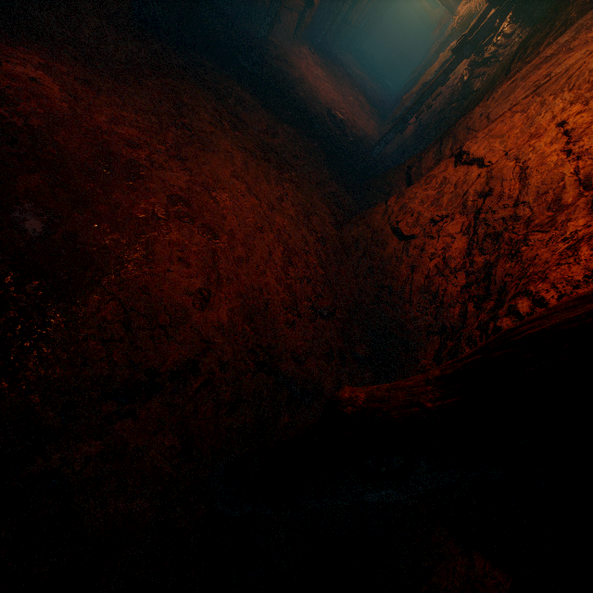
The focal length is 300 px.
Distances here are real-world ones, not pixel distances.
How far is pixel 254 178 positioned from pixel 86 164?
1.99 metres

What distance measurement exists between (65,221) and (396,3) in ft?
109

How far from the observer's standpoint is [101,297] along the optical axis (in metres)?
2.08

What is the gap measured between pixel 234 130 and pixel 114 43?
168 cm

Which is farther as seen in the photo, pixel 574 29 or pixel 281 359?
pixel 574 29

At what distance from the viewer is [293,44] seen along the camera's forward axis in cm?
954

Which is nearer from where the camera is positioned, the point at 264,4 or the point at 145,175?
the point at 145,175

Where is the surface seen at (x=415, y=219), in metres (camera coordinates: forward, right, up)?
(3.83, 1.54, 1.00)

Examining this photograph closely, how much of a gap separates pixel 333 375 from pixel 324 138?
5.31 meters

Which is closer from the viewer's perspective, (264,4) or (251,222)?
(251,222)

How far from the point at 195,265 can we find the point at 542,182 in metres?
3.02

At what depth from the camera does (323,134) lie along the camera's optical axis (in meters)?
6.39

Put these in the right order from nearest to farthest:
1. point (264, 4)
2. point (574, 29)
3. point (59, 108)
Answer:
1. point (59, 108)
2. point (574, 29)
3. point (264, 4)

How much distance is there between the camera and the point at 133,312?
2.14 meters

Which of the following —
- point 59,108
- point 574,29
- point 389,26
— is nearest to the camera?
point 59,108

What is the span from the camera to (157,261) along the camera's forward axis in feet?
7.86

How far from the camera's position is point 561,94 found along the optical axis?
9.38 feet

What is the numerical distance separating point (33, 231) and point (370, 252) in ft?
11.7

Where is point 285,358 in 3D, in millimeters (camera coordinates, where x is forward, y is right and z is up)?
(2709, -97, -563)

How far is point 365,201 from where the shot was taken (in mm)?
5672

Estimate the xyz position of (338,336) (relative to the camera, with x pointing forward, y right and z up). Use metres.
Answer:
(3.36, 0.48, -0.46)

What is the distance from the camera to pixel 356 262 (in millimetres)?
4297

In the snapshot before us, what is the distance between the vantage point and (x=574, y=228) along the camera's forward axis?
194 centimetres
